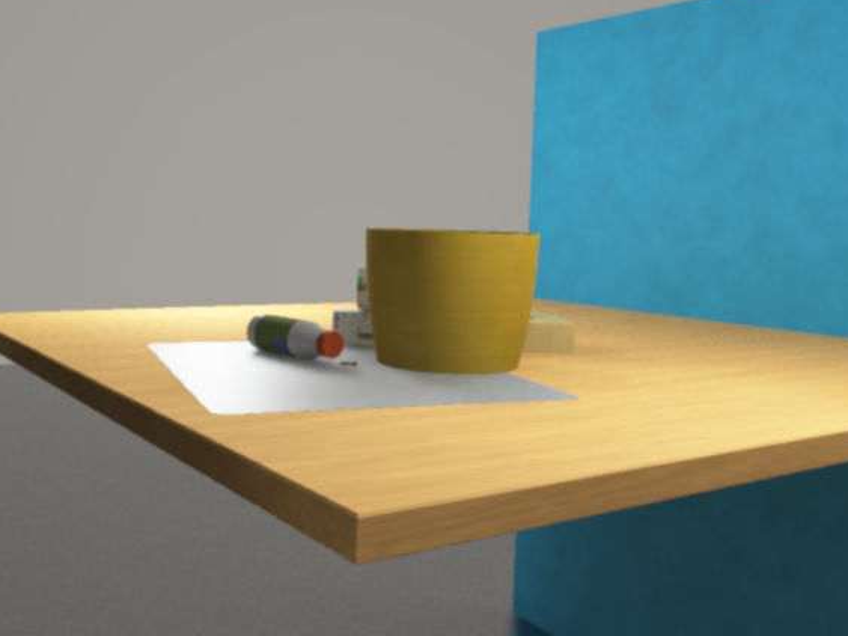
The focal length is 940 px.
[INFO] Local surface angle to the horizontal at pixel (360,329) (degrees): 90 deg
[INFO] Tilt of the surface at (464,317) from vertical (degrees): 8 deg
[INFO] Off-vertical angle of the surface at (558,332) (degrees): 1 deg
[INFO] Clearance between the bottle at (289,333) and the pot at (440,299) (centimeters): 3.7 cm
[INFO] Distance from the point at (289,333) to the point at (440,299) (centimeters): 18.7 cm
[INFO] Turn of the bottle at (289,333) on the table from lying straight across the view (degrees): 45 deg
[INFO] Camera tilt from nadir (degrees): 84 deg
